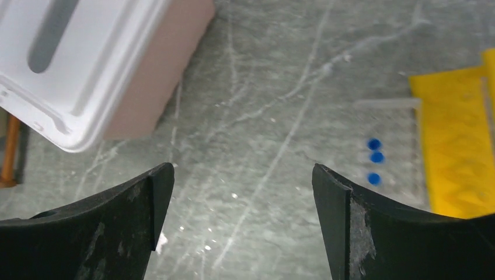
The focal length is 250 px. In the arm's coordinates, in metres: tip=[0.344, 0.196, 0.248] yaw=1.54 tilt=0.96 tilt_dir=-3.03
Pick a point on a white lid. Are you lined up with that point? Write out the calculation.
White lid: pixel (75, 41)
Where the gripper would land if it went straight down: (282, 163)
Gap right in the picture ≈ -0.213 m
Gap up in the picture ≈ 0.138 m
Picture right, in the arm's axes = (cos(yaw), sin(yaw)) = (cos(1.54), sin(1.54)) = (0.031, 1.000)
Picture up, in the arm's axes = (-sin(yaw), cos(yaw)) = (-1.000, 0.031)
Move = gap right × picture right + gap up × picture up = -0.213 × (0.031, 1.000) + 0.138 × (-1.000, 0.031) = (-0.145, -0.209) m
New position = tip + move = (0.344, 0.196) + (-0.145, -0.209) = (0.199, -0.013) m
Length of the move = √((-0.145)² + (-0.209)²) = 0.254 m
Lined up (within 0.02 m)? 0.254 ≥ 0.02, so no
